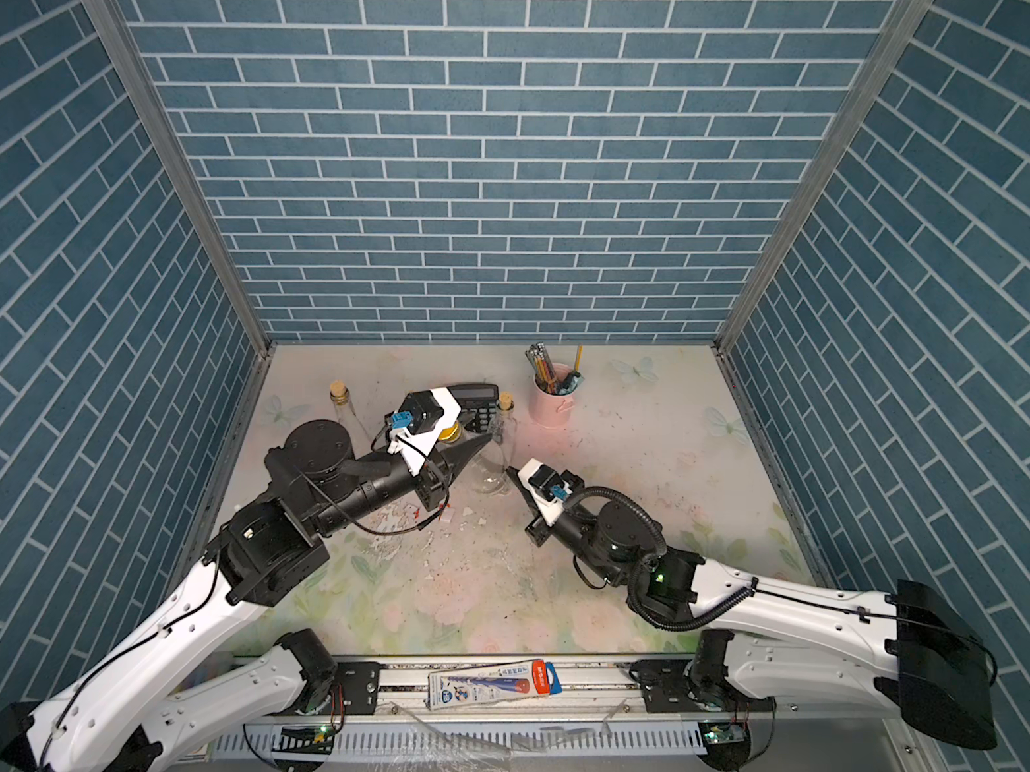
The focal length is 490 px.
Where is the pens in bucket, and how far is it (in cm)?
(537, 354), 97.0 cm
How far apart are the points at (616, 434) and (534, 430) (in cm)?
18.1
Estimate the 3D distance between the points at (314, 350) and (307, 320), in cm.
7.7
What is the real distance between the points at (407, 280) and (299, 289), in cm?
25.8
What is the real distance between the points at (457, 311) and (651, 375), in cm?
49.9
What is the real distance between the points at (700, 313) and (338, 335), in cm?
92.0
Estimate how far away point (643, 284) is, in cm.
113.0
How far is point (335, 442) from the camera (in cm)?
42.3
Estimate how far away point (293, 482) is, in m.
0.40
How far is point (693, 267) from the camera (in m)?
1.10
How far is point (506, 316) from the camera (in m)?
1.21
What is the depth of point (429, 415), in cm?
43.5
